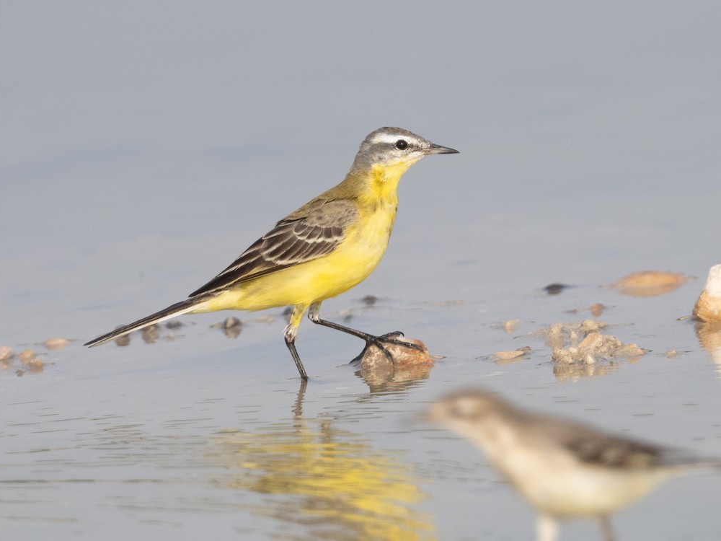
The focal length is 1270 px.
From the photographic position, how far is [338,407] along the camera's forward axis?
323 inches

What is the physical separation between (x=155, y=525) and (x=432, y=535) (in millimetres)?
1293

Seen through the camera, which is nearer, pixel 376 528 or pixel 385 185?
pixel 376 528

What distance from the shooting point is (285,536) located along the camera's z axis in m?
5.44

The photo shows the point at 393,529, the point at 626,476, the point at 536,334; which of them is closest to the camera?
the point at 626,476

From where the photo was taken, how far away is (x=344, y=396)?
867 cm

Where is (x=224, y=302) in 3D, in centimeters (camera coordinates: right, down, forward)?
(-112, 27, 1050)

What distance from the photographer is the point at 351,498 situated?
5.95m

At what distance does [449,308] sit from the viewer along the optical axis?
1155 cm

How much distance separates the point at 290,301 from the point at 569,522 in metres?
5.39

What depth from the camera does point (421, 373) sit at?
9.16 metres

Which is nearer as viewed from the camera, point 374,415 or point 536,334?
point 374,415

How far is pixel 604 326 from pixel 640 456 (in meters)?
5.87

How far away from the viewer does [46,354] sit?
36.3ft

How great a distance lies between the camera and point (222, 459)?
6846 mm

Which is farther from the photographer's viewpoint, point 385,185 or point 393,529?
point 385,185

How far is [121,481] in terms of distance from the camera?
256 inches

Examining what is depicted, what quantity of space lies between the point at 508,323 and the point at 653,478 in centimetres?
610

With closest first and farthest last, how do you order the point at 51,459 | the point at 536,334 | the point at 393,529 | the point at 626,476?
the point at 626,476
the point at 393,529
the point at 51,459
the point at 536,334

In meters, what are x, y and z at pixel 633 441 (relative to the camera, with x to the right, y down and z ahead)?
(0.94, 0.59, 4.39)

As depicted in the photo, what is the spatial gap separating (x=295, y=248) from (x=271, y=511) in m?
4.74

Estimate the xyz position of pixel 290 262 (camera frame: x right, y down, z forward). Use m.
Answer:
(-0.57, -0.07, 10.32)

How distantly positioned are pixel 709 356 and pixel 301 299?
3.40 meters
